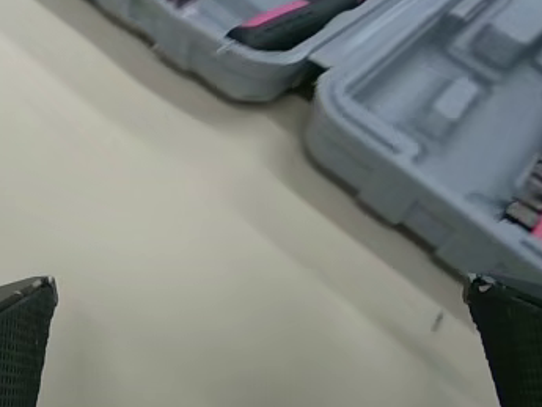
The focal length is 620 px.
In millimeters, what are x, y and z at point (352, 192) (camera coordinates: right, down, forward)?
(23, -3, 178)

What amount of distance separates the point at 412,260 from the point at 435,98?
60 millimetres

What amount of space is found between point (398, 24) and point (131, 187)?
109 millimetres

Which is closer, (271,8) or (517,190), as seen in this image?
(517,190)

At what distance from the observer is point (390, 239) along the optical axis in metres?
0.17

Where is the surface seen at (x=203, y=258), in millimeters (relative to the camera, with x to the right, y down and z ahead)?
(-17, 14, 150)

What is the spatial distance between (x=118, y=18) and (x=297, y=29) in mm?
58

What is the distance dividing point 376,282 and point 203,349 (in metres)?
0.05

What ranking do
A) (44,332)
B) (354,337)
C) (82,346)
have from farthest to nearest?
(354,337) → (82,346) → (44,332)

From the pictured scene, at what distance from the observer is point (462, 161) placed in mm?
187

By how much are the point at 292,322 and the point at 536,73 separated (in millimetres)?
145

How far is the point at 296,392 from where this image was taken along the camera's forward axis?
13.4 cm

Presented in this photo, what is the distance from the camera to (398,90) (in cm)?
19.7

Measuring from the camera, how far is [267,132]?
185 mm

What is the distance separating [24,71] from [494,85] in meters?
0.15

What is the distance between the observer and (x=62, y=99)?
17.0cm

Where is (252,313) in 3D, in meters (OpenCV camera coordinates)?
(-0.005, 0.026, 0.143)

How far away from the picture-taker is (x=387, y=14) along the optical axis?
0.704ft

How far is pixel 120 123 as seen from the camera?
17.1 cm

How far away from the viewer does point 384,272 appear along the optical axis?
0.16 meters

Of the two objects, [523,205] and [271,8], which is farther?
[271,8]

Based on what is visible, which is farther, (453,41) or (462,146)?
(453,41)

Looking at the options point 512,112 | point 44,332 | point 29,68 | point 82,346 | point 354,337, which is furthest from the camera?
point 512,112
